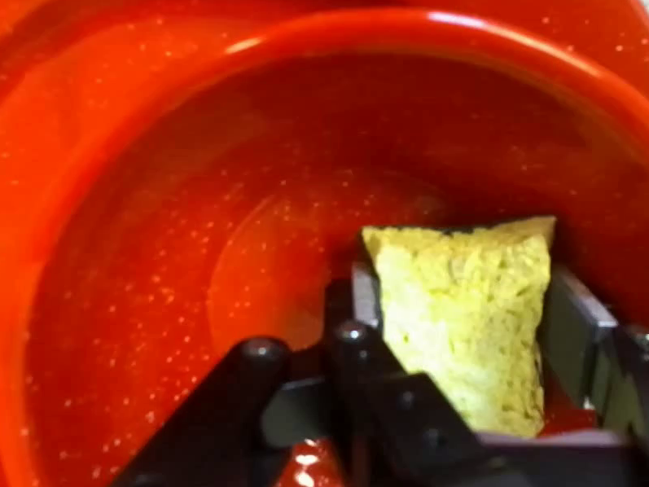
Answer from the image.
Euclidean the surface at 33,471–the surface at 449,32	131 mm
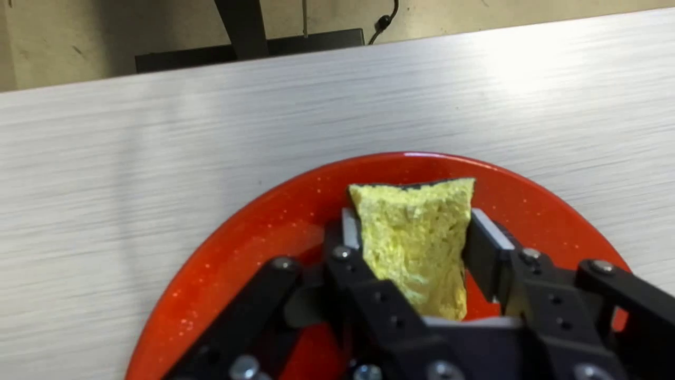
Euclidean the surface at 147,326–the surface at 296,335	86 mm
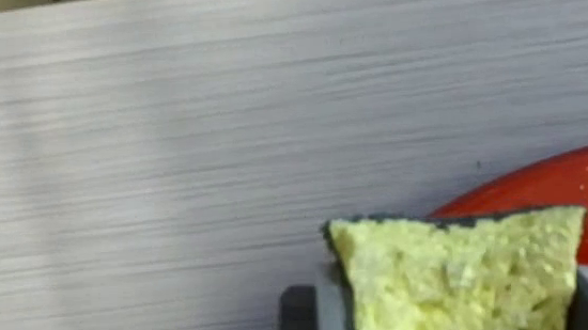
Euclidean the surface at 420,28–the surface at 355,280	87 mm
